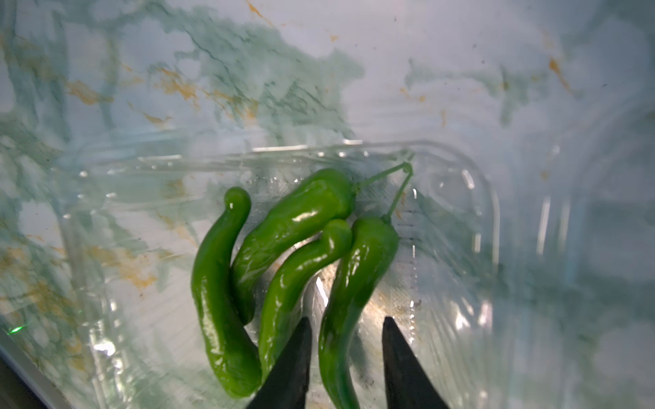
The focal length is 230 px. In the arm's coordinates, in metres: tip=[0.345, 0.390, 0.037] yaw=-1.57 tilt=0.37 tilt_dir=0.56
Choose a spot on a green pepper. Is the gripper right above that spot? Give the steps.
Green pepper: at (321, 252)
Spot straight below the gripper: (340, 325)
Offset right in the picture ≈ -0.008 m
Offset up in the picture ≈ 0.031 m
Picture right, in the arm's axes = (cos(yaw), sin(yaw)) = (cos(-1.57), sin(-1.57)) = (0.001, -1.000)
Picture up, in the arm's axes = (-sin(yaw), cos(yaw)) = (1.000, 0.001)
Move = offset right · picture right + offset up · picture up = -0.008 · (0.001, -1.000) + 0.031 · (1.000, 0.001) = (0.031, 0.008) m
Target = tip + move = (0.345, 0.390) + (0.031, 0.008) = (0.376, 0.398) m
Length of the move = √(0.031² + 0.008²) = 0.032 m
Lined up (within 0.02 m)? 0.032 ≥ 0.02, so no
